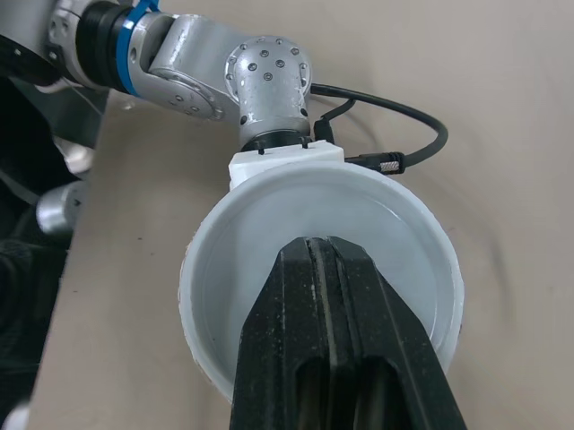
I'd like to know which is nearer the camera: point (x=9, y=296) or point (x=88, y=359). point (x=88, y=359)
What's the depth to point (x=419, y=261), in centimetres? 9.7
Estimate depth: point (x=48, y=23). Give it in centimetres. 22.1
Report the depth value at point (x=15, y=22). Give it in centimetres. 21.4
